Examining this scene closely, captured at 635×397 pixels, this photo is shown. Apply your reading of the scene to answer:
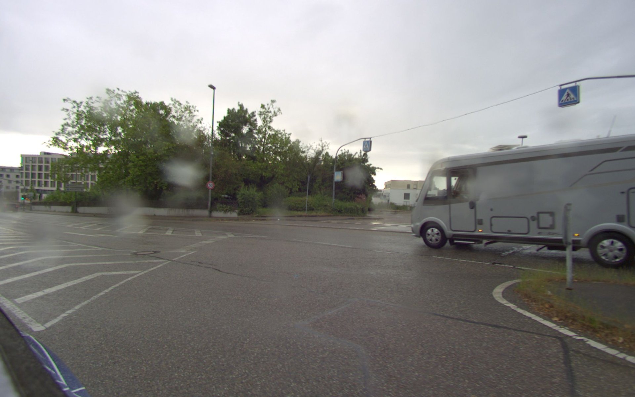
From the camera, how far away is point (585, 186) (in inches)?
272

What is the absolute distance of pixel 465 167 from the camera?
881cm

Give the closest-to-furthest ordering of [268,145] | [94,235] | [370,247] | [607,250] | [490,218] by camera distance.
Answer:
[607,250] < [490,218] < [370,247] < [94,235] < [268,145]

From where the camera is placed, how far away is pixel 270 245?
10523mm

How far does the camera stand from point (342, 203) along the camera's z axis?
28.4 m

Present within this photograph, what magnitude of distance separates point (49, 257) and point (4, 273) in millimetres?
2055

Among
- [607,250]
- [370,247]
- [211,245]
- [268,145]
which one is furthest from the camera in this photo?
[268,145]

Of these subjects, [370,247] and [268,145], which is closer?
[370,247]

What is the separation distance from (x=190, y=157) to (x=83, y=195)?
103 ft

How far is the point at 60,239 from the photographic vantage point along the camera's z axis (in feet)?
45.3

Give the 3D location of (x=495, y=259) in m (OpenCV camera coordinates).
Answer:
(4.53, 1.50, 8.17)

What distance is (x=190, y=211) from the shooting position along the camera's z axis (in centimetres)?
2928

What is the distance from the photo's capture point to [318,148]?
3026 cm

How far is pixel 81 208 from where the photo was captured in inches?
1805

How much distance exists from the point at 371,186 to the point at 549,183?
2632cm

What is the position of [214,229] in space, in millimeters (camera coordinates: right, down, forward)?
(-5020, 1609, 16893)

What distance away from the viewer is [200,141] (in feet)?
97.3

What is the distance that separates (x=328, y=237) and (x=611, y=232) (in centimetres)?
793

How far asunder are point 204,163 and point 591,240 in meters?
27.7

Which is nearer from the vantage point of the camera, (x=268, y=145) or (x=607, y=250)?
(x=607, y=250)

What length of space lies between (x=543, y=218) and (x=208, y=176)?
82.6 feet

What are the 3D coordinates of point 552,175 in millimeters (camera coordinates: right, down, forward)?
(5373, -468, 7396)
